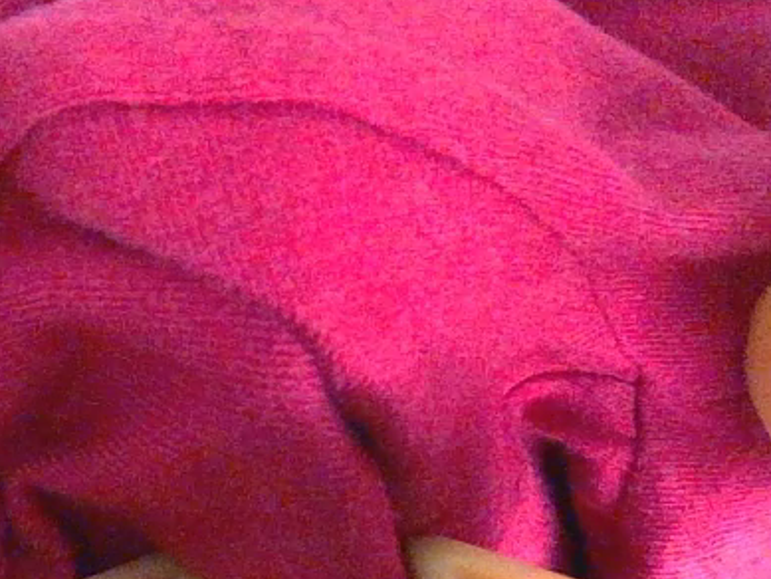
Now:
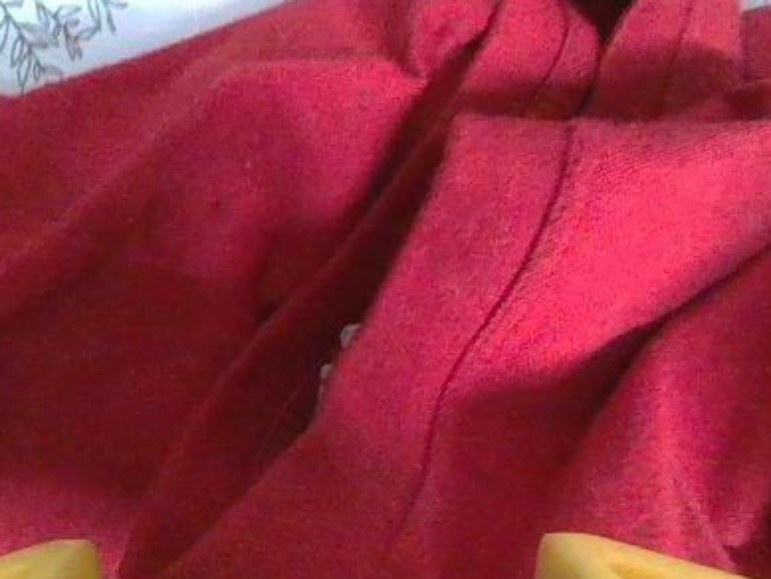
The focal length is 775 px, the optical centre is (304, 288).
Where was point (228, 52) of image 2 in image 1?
out of view
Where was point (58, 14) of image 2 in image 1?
out of view
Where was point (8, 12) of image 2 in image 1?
out of view
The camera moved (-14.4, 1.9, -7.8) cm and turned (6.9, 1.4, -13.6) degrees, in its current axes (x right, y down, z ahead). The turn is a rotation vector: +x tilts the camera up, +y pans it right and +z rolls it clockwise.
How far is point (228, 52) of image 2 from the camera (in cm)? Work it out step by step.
Same point in image 1: out of view, so can't triangulate
Depth ≈ 13.4 cm
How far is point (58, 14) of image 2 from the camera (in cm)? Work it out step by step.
Same point in image 1: out of view, so can't triangulate
Depth ≈ 13.8 cm
